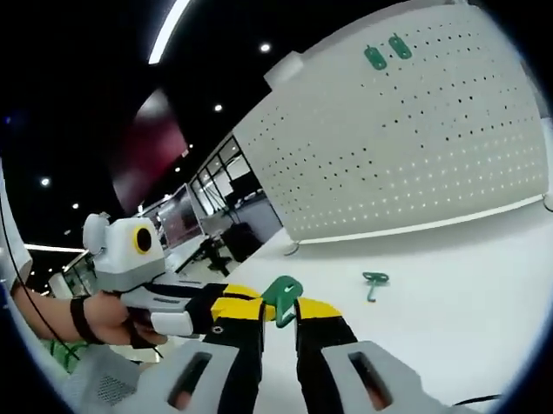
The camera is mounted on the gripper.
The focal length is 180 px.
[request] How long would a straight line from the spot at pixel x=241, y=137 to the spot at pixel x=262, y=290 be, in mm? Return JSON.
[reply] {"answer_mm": 386}
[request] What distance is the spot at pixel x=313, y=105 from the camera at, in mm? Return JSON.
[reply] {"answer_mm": 307}
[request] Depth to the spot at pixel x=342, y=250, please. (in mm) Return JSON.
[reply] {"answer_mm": 372}
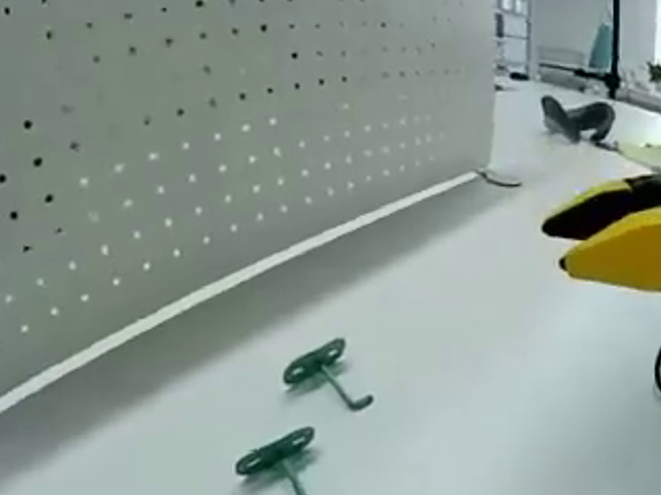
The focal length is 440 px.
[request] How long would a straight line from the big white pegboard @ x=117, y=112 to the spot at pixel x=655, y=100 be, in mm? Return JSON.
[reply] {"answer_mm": 3469}
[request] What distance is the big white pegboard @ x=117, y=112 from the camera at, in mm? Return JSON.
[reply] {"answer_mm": 257}
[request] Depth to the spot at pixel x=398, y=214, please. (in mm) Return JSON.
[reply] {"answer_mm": 470}
